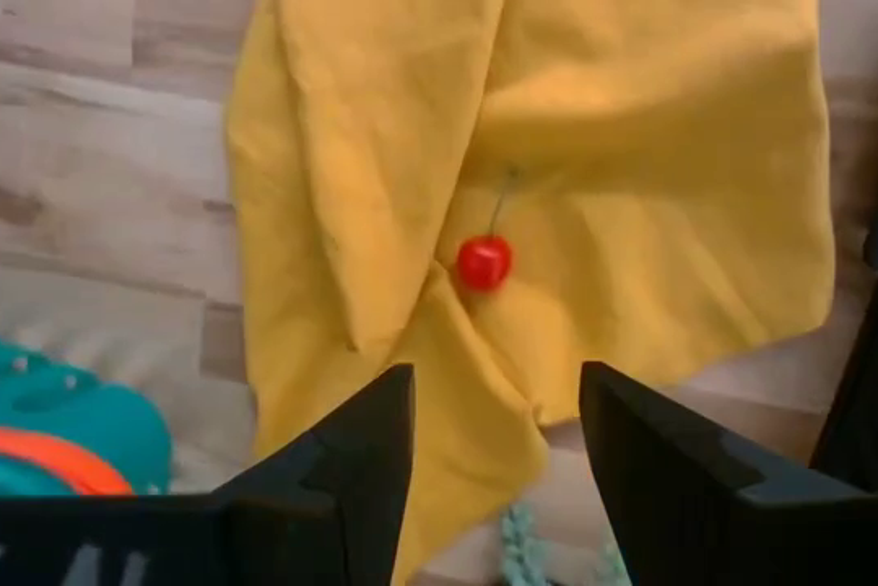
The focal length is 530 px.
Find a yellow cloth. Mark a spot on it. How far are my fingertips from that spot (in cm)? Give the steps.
Where the fingertips would meet: pixel (504, 384), depth ≈ 10.9 cm
Yellow cloth: pixel (574, 179), depth ≈ 23.1 cm
Forward = object depth − fingertip depth = 23.1 − 10.9 = 12.2 cm
Right of the fingertips ≈ 4.2 cm
Down from the fingertips ≈ -6.8 cm
Straight-line distance = √(forward² + right² + down²) = √(12.2² + 4.2² + (-6.8)²) = 14.6 cm
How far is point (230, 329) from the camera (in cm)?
26.2
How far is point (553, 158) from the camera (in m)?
0.227
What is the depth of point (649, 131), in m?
0.209
